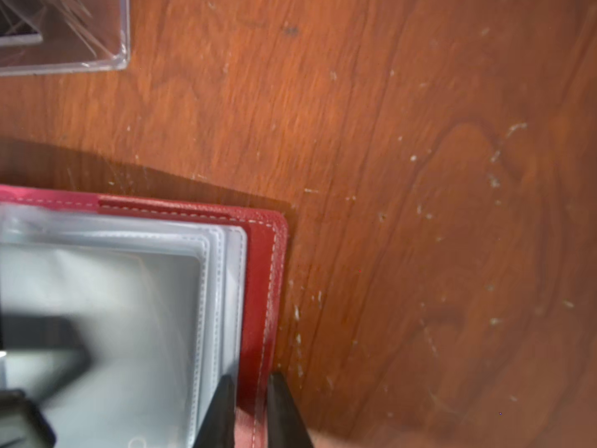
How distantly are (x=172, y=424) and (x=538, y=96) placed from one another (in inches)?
5.38

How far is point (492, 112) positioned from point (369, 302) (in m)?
0.06

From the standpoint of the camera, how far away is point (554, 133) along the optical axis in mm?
84

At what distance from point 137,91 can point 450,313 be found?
11.7 cm

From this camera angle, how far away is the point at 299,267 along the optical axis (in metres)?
0.09

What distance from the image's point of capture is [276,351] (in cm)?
9.5

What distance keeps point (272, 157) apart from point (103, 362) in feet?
0.26

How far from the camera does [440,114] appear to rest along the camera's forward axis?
8.4 cm

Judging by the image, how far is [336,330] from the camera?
0.09m

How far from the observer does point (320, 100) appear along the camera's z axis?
0.08 metres

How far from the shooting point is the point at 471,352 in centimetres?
9.2

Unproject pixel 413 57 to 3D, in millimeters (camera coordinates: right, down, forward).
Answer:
(30, -42, 82)

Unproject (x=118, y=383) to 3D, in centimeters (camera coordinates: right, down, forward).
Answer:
(-5.6, 4.7, 7.9)

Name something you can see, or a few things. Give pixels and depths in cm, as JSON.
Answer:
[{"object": "tray", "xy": [121, 34], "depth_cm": 8.1}, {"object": "card holder", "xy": [264, 261], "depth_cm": 8.9}]

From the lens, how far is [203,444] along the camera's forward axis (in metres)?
0.06
